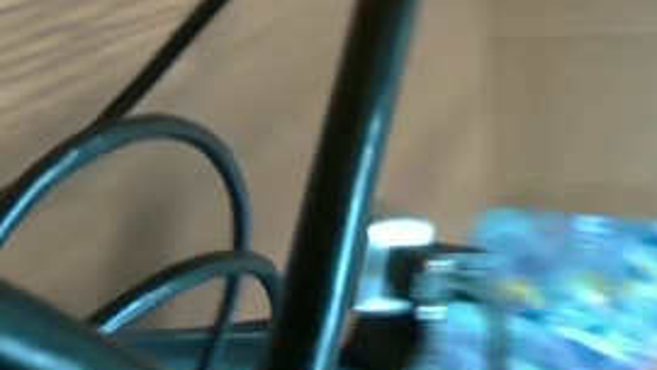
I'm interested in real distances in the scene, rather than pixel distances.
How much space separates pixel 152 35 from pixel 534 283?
31.22 inches

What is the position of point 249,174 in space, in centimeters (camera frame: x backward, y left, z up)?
(-48.2, 4.9, 0.6)

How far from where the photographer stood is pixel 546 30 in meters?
0.90

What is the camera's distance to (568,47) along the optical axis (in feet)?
2.96

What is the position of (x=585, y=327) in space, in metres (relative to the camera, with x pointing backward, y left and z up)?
(-1.070, -0.338, -0.192)

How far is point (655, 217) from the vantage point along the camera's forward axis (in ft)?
3.13

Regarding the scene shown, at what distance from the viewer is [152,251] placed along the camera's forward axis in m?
0.40

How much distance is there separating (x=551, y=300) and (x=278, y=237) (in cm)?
65.2

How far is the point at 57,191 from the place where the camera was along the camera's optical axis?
1.109 feet

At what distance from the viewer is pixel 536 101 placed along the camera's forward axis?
94.3 centimetres

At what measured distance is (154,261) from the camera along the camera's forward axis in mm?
404

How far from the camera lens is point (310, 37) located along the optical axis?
54.1 centimetres

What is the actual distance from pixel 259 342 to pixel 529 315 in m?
0.85

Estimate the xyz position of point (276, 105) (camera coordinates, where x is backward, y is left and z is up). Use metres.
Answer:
(-0.507, 0.034, 0.048)

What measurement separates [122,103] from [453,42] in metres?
0.50

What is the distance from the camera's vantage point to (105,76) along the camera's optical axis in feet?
1.20
